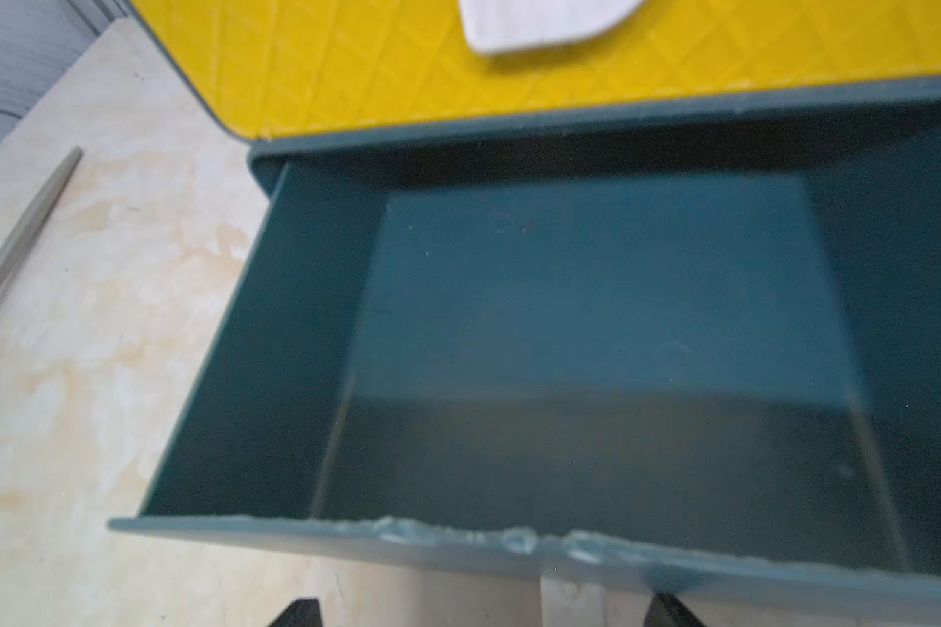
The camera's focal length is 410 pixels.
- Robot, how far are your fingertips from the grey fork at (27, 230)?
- 35.4 cm
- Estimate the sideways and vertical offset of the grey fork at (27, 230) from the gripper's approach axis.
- left by 28.8 cm and up by 5.0 cm
